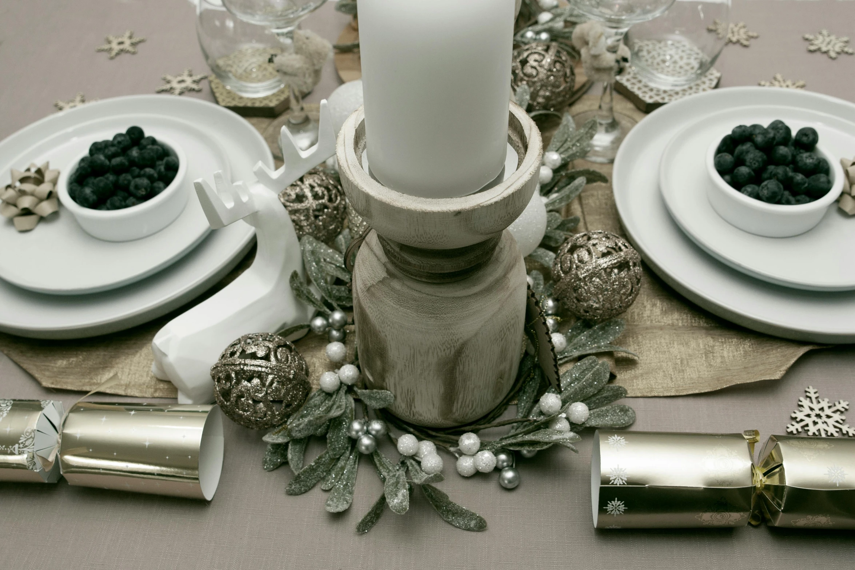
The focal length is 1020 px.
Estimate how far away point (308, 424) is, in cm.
57.0
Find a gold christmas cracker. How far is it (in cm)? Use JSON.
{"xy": [143, 448], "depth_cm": 55.3}
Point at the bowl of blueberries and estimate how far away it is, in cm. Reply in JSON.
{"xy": [771, 179], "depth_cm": 63.8}
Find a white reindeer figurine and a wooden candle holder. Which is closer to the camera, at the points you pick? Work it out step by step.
White reindeer figurine: at (254, 285), depth ≈ 61.5 cm
Wooden candle holder: at (441, 285), depth ≈ 53.3 cm
Compare the depths: 53.3 < 61.5
Answer: wooden candle holder
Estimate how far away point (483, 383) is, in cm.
56.9
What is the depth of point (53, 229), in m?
0.670
